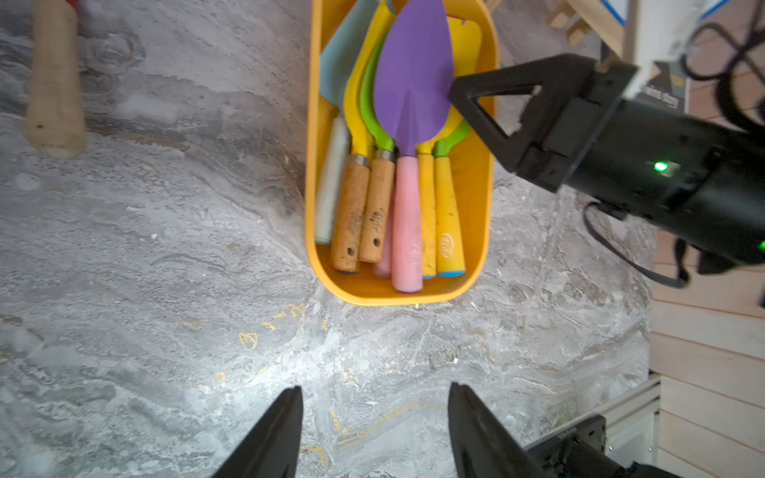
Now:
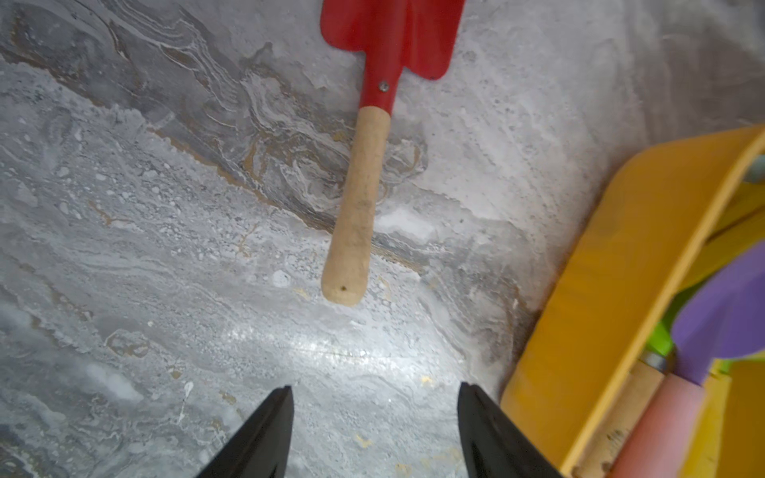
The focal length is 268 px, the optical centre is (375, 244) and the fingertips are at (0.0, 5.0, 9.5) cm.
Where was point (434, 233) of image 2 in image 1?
[179, 111]
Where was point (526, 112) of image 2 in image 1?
[220, 1]
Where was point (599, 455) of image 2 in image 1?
[368, 235]
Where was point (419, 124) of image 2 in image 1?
[120, 18]
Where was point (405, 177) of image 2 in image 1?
[127, 66]
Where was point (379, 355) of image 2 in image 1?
[173, 233]
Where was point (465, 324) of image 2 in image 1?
[248, 187]
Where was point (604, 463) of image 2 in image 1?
[375, 240]
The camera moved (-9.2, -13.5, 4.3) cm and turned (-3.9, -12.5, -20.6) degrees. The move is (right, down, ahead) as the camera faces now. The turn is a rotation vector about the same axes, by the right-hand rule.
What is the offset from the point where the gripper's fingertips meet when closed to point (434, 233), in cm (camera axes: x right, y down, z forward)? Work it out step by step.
In image 1: (179, 111)
Lens distortion: small
Without the rotation = (179, 111) rotated by (3.9, 12.5, 20.6) degrees = (306, 56)
Parallax in y = 56 − 233 = -177 px
Pixels from centre = 56 − 244 = -188 px
Depth = (focal length × move down − pixels from centre × move ahead) / parallax = (268 × (-13.5) − (-188) × 4.3) / (-177) = (-3618 − (-808.4)) / (-177) = -2809.6 / (-177) = 15.9 cm
Right of the camera = (x − centre x) × depth / focal length = (434 − 375) × 15.9 / 268 = 3.5 cm
Down from the camera = (y − centre y) × depth / focal length = (233 − 244) × 15.9 / 268 = -0.7 cm
Offset = (right, down, depth) − fingertips = (3.5, -0.7, 15.9) − (0.0, 5.0, 9.5) = (3.5, -5.7, 6.4) cm
Is that point where the fingertips would close? no
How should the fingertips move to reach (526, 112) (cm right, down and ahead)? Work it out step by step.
In image 1: (220, 1)
Lens distortion: small
Without the rotation = (220, 1) rotated by (3.9, 12.5, 20.6) degrees = (376, -47)
Parallax in y = -47 − 112 = -159 px
Pixels from centre = -47 − 244 = -291 px
Depth = (focal length × move down − pixels from centre × move ahead) / parallax = (268 × (-13.5) − (-291) × 4.3) / (-159) = (-3618 − (-1251.3)) / (-159) = -2366.7 / (-159) = 14.9 cm
Right of the camera ≈ 8.4 cm
Down from the camera ≈ -6.9 cm
Offset = (right, down, depth) − fingertips = (8.4, -6.9, 14.9) − (0.0, 5.0, 9.5) = (8.4, -11.9, 5.4) cm
Is that point where the fingertips would close? no
